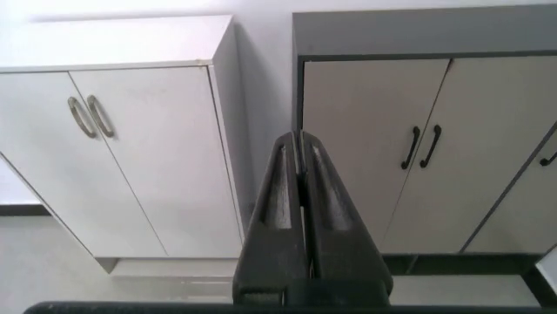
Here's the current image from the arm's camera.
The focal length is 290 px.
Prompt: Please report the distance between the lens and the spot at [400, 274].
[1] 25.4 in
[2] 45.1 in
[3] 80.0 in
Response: [2] 45.1 in

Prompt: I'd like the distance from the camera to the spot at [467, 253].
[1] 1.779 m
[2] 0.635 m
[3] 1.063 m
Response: [3] 1.063 m

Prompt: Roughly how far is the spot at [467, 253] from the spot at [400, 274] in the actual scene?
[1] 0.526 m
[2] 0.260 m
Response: [2] 0.260 m

